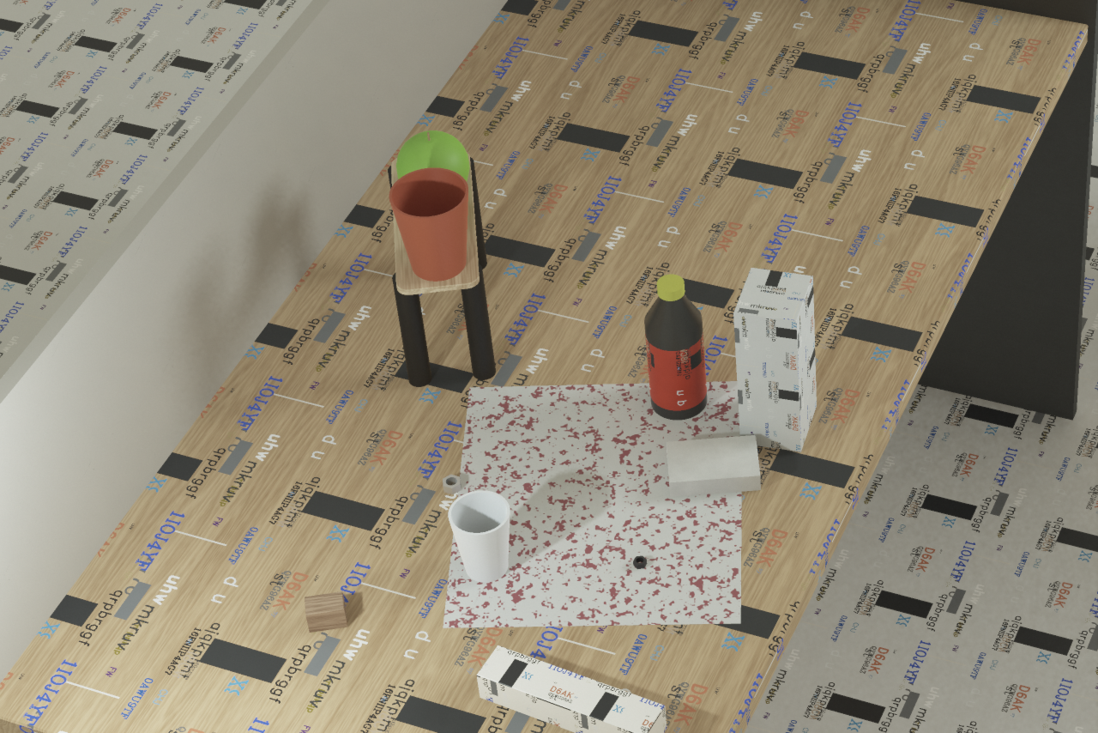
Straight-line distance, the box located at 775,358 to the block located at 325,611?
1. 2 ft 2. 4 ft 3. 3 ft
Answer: 1.
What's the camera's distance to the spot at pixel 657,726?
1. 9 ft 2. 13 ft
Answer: 1.
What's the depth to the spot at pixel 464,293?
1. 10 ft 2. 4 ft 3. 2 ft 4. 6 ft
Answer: 1.
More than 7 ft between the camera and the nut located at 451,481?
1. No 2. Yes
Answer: 2.
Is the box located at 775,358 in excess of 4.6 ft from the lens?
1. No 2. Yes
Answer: 2.
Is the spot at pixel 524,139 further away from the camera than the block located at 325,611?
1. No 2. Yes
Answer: 2.
